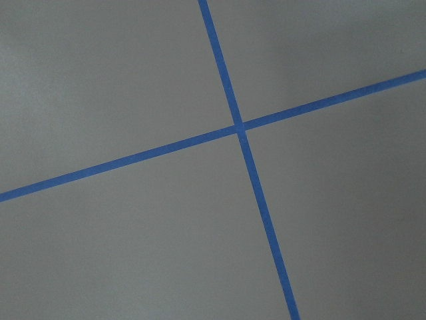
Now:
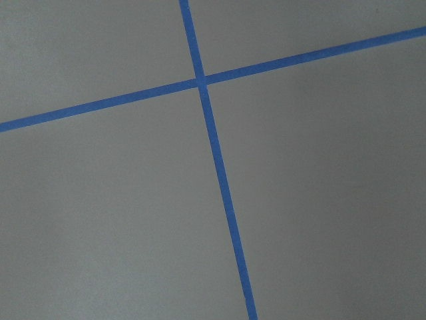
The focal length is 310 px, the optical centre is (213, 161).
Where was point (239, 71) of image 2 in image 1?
[275, 116]
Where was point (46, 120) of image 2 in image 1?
[94, 173]
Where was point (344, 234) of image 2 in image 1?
[393, 269]
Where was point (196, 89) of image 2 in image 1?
[235, 135]
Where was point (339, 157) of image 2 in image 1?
[380, 192]
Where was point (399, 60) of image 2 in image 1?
out of view
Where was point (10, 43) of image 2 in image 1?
[58, 103]
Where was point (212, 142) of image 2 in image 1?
[254, 184]
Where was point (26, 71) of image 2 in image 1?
[74, 129]
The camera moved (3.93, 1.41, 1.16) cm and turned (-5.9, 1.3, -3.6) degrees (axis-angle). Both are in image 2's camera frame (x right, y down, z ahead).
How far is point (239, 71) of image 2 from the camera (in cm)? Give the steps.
Match in image 1: (275, 116)
Lens distortion: small
Without the rotation = (275, 116) rotated by (5.9, -1.3, 3.6) degrees = (273, 87)
Parallax in x = 273 − 239 = 34 px
Pixels from centre = 273 − 213 = 60 px
Depth = (focal length × move right − pixels from centre × move ahead) ÷ parallax = (310 × 3.93 − 60 × 1.16) ÷ 34 = (1218.3 − 69.6) ÷ 34 = 1148.7 ÷ 34 = 33.8 cm
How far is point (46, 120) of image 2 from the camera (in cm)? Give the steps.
Match in image 1: (94, 173)
Lens distortion: small
Without the rotation = (94, 173) rotated by (5.9, -1.3, 3.6) degrees = (86, 133)
Parallax in x = 86 − 46 = 40 px
Pixels from centre = 86 − 213 = -127 px
Depth = (focal length × move right − pixels from centre × move ahead) ÷ parallax = (310 × 3.93 − (-127) × 1.16) ÷ 40 = (1218.3 − (-147.32)) ÷ 40 = 1365.62 ÷ 40 = 34.1 cm
